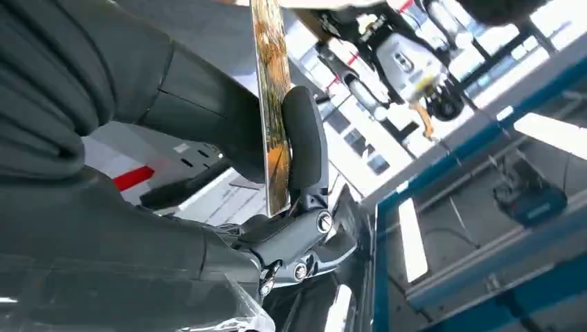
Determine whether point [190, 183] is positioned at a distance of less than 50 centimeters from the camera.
nope
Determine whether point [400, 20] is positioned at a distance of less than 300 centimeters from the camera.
yep
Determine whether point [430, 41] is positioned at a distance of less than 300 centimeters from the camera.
yep
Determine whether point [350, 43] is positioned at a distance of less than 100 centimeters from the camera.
nope
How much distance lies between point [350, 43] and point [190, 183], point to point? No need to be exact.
About 131 centimeters, straight-line.
